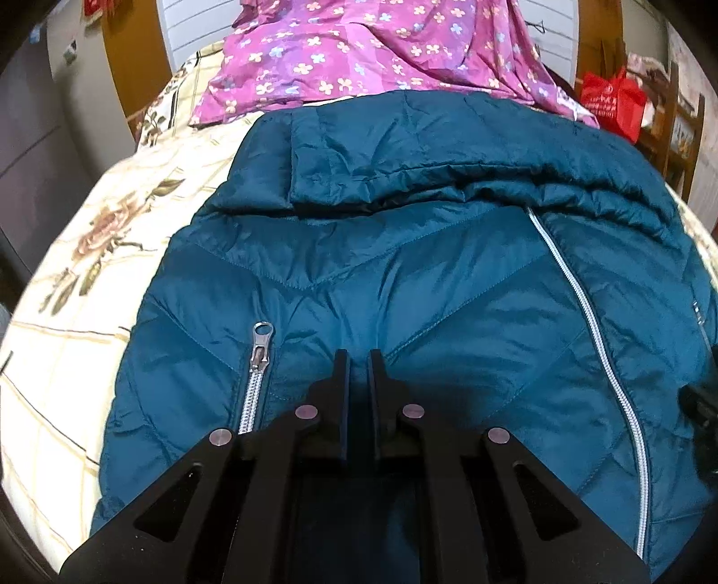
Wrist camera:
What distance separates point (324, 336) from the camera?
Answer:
122 millimetres
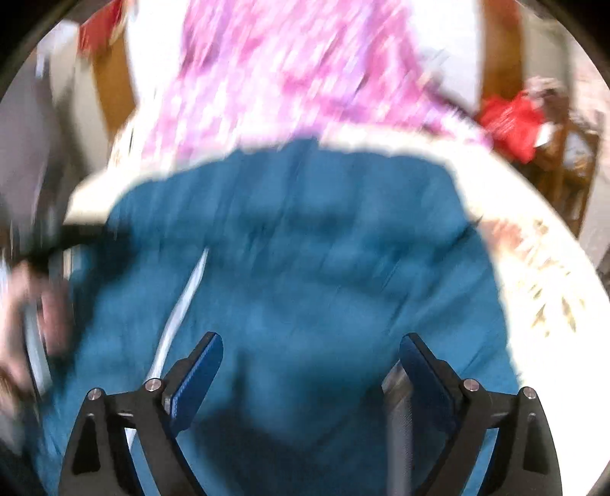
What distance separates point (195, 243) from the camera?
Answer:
230 millimetres
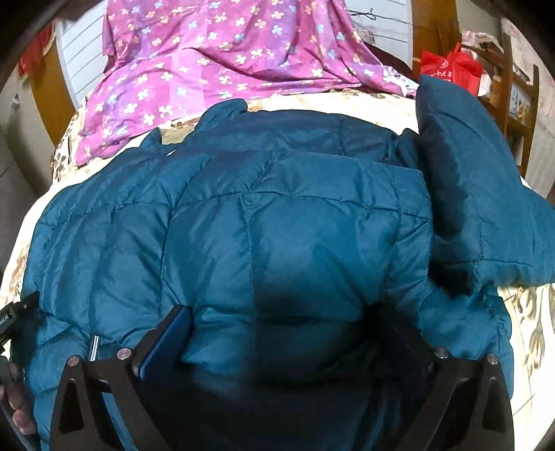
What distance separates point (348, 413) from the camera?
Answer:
68 millimetres
